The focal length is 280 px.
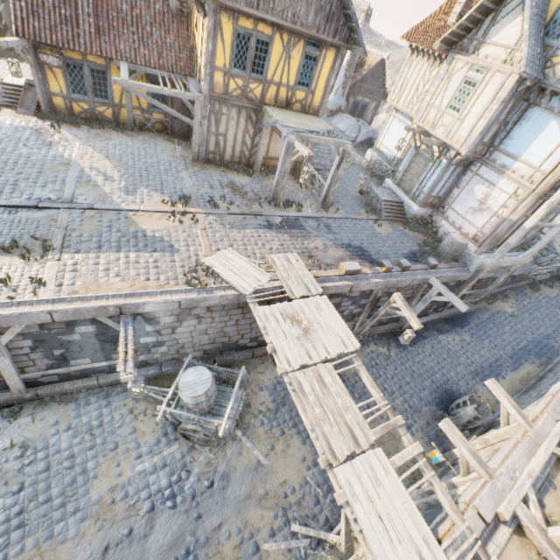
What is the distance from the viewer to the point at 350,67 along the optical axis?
73.5 feet

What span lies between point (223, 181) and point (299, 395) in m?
10.4

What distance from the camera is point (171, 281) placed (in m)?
8.09

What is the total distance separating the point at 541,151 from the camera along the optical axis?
35.8ft

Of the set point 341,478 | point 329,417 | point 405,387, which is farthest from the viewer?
point 405,387

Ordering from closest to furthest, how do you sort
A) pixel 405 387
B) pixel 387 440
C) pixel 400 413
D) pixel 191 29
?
pixel 387 440 < pixel 400 413 < pixel 405 387 < pixel 191 29

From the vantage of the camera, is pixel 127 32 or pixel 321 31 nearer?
pixel 321 31

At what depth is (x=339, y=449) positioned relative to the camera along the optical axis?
19.1ft

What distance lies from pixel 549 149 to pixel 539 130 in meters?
0.87

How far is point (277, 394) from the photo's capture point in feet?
32.9

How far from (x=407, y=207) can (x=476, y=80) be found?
581 cm

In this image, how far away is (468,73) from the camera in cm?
1220

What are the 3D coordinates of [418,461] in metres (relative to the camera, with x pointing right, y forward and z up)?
(3.07, 6.20, -4.02)

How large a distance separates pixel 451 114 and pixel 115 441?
59.5 ft

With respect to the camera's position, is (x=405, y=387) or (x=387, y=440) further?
(x=405, y=387)

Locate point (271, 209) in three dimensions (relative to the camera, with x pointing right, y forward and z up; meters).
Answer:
(-0.37, 12.51, 3.15)

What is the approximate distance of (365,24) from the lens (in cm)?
2073

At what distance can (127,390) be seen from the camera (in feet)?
28.8

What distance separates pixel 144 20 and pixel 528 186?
58.8 ft

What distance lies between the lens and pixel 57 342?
731 centimetres

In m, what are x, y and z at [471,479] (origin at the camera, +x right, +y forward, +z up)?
(4.61, 6.76, -4.80)

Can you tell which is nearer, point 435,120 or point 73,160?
point 73,160

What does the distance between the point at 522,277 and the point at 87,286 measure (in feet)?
71.7
